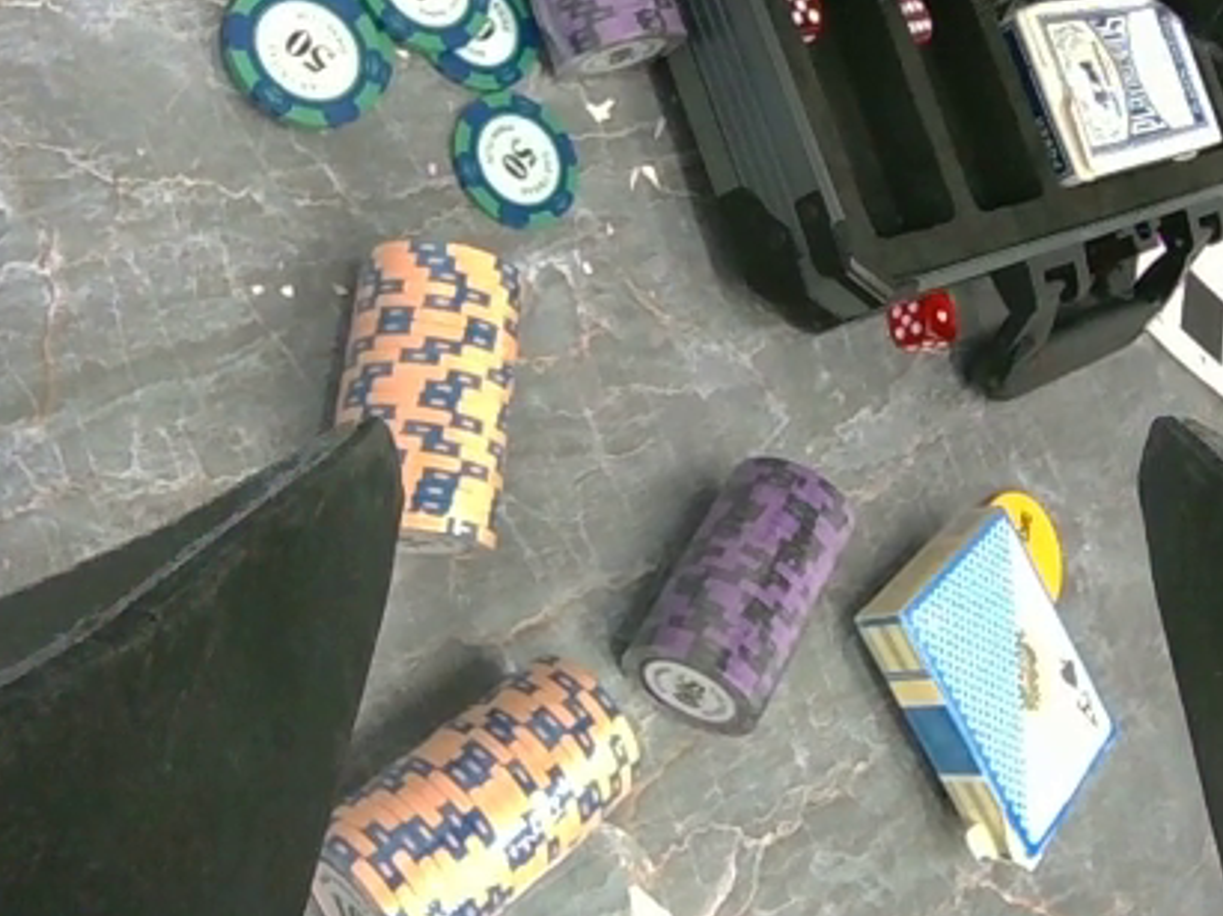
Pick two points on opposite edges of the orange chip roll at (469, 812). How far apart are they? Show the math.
Real span ≈ 3.9 cm
Edges: (413, 749), (534, 885)
Span in the image = √((534 - 413)² + (885 - 749)²) = 182 px
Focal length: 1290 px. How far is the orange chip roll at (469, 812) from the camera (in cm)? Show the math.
Distance = focal length × real span / span in the image = 1290 × 3.9 / 182 = 27.6 cm
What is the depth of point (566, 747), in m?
0.286
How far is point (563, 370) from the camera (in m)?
0.361
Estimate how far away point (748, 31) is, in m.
0.373
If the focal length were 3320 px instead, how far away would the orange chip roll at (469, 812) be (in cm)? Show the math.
Distance = focal length × real span / span in the image = 3320 × 3.9 / 182 = 71.1 cm
